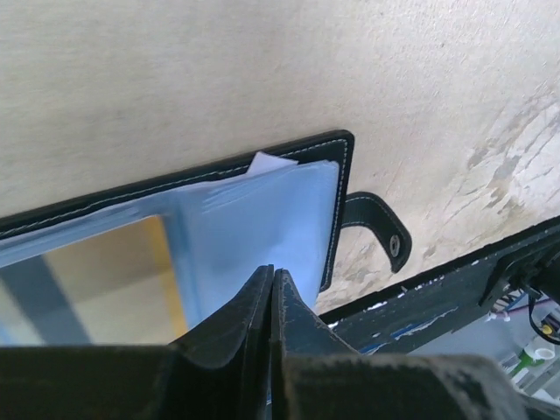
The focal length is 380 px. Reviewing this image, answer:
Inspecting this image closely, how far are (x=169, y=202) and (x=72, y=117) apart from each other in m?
0.04

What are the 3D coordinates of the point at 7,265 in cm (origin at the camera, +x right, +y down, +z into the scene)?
(-8.1, 1.7, 11.4)

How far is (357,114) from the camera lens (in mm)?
153

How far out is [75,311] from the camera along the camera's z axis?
0.14 metres

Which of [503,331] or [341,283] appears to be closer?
[341,283]

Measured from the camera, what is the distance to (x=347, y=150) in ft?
0.51

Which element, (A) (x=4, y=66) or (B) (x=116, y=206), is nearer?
(A) (x=4, y=66)

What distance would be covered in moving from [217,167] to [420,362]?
0.364 ft

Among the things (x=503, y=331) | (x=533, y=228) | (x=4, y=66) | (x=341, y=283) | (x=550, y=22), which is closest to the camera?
(x=4, y=66)

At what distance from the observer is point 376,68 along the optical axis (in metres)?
0.14

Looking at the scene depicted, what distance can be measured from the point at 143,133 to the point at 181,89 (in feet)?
0.06

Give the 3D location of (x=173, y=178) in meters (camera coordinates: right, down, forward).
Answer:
(-0.036, -0.011, 0.129)

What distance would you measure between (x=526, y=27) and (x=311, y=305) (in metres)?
0.18

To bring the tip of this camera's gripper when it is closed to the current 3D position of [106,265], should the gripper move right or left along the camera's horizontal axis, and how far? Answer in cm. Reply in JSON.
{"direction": "left", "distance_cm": 5.7}

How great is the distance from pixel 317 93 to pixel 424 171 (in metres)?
0.10

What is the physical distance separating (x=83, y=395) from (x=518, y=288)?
0.47 meters

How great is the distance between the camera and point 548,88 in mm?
214

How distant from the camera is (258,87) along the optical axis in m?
0.12

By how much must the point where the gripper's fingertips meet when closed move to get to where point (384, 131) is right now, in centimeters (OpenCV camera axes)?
(5.0, -6.1, 2.0)

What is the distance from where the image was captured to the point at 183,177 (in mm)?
129

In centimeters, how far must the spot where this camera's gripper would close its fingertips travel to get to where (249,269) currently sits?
2.1

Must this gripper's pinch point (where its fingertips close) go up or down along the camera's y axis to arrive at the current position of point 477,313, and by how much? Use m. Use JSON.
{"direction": "down", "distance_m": 0.093}

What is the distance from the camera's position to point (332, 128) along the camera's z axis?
0.15m

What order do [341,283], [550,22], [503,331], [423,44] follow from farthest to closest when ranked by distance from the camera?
1. [503,331]
2. [341,283]
3. [550,22]
4. [423,44]

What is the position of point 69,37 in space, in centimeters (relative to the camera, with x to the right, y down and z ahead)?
(-5.1, -4.2, 9.3)

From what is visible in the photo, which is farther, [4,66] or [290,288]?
[290,288]

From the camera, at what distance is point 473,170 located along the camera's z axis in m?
0.23
